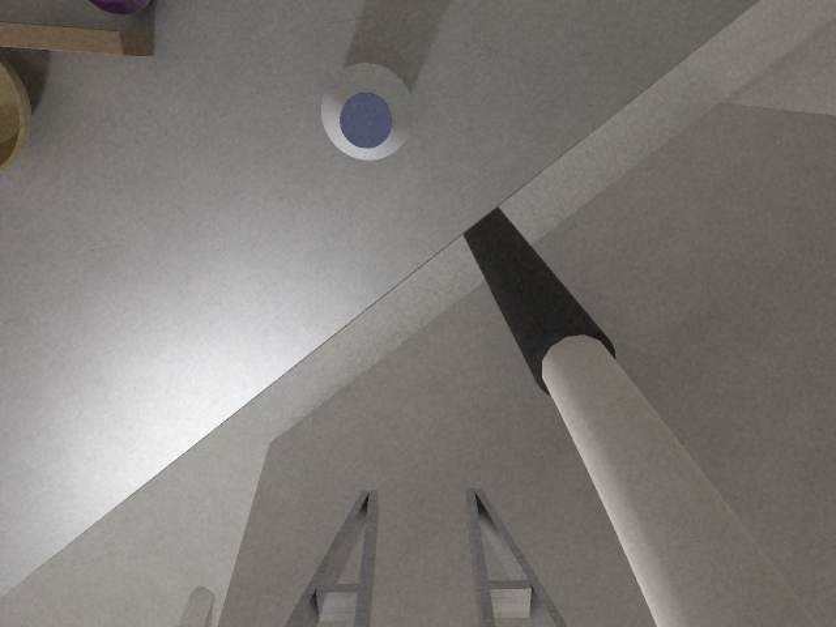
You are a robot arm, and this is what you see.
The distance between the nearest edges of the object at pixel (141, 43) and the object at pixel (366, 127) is 153 millimetres.
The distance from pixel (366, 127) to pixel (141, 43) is 253 millimetres.
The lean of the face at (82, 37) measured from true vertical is 90 degrees.
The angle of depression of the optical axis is 66 degrees.
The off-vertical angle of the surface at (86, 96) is 90 degrees.
